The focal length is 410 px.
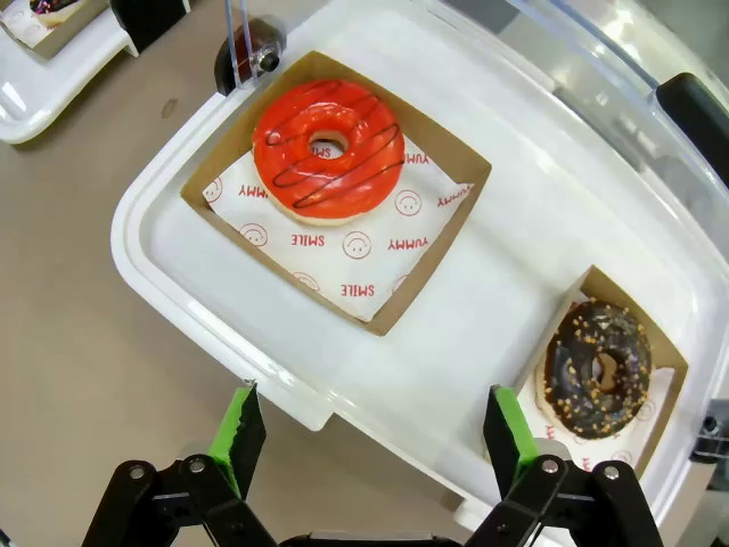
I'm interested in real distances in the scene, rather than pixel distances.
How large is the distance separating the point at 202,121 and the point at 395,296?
0.163 meters

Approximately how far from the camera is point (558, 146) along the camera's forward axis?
29.0cm

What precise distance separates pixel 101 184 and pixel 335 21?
20.8 centimetres

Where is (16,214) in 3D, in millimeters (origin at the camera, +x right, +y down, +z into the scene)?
(-264, -52, 230)

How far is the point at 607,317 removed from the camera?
0.780 feet

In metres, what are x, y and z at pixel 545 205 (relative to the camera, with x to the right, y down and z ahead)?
(0.132, -0.057, 0.280)

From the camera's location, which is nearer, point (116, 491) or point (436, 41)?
point (116, 491)

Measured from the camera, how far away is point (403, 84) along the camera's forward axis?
280 mm

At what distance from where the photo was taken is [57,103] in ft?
0.721

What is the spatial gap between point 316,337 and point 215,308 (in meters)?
0.063

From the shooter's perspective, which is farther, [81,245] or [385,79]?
[385,79]

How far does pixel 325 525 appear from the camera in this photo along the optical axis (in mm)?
229

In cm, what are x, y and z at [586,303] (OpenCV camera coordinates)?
(14.5, 1.3, 24.4)

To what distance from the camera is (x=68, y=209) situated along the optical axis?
23.7 cm

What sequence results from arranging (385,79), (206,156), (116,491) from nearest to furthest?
1. (116,491)
2. (206,156)
3. (385,79)

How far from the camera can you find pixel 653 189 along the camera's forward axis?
0.960ft

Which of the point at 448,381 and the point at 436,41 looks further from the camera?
the point at 436,41

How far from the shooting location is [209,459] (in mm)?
92

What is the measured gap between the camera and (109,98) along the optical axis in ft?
0.828

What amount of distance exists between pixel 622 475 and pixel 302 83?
0.267m

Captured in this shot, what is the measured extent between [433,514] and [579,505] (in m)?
0.184

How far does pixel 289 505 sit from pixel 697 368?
349mm

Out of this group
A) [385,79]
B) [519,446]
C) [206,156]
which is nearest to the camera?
[519,446]
